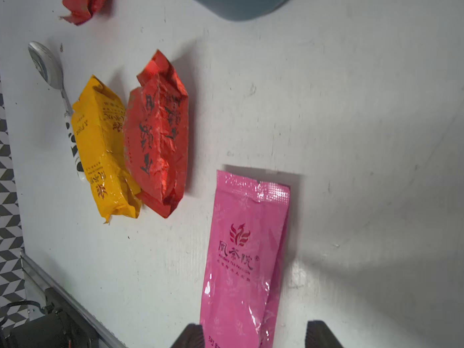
Of the two upright gridlines in a rule-of-thirds overlay, which one, left or right, is more distant from the red tea bag @ 156,117? Return JSON.

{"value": "right"}

To protect a centred gripper from the red tea bag @ 156,117, on which side should a bumper pad go, left or right? Return JSON.

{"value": "left"}

